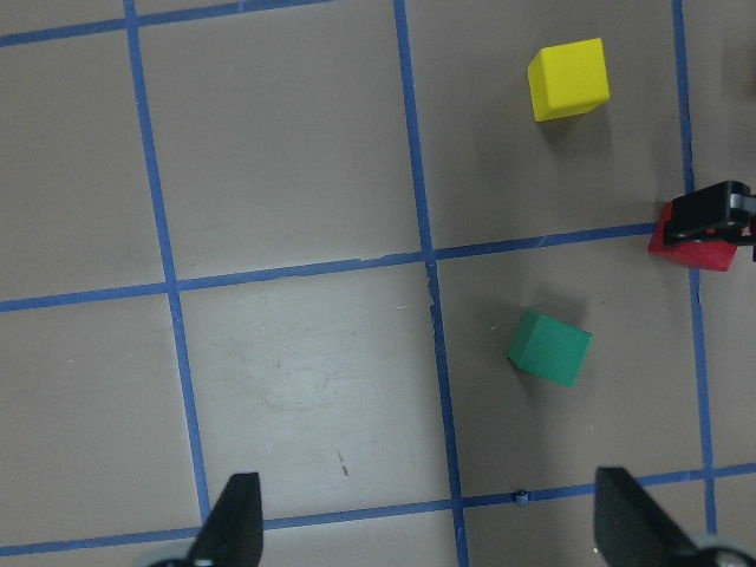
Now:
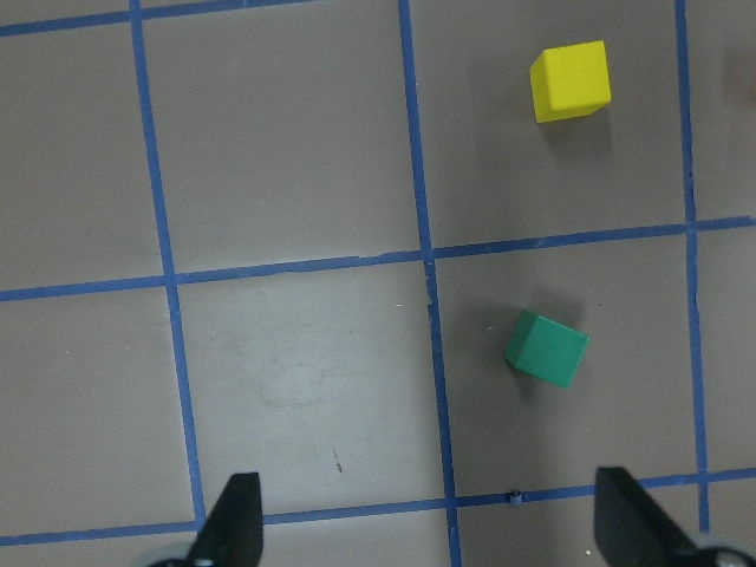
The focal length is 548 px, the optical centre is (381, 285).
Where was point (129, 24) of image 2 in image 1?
[125, 31]
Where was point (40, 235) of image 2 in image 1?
[41, 245]
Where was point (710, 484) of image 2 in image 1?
[716, 480]
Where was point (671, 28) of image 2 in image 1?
[668, 24]
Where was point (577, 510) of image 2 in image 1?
[584, 509]
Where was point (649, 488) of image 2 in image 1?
[652, 485]
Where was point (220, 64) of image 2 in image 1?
[217, 70]
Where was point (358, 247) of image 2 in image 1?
[359, 250]
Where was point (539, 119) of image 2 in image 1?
[537, 118]
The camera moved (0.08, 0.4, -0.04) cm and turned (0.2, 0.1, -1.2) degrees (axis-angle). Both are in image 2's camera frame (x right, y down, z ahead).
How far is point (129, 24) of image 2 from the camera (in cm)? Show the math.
In image 1: (125, 31)
Lens distortion: small
Corrected for the turn = (125, 31) rotated by (-0.2, -0.1, 1.2) degrees = (130, 28)
Disparity in y = 28 - 24 = 4 px, too small to triangulate
Depth ~ 48.7 cm
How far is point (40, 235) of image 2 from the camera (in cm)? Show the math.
In image 1: (41, 245)
Lens distortion: small
Corrected for the turn = (41, 245) rotated by (-0.2, -0.1, 1.2) degrees = (41, 240)
Disparity in y = 240 - 235 = 5 px, too small to triangulate
Depth ~ 50.4 cm
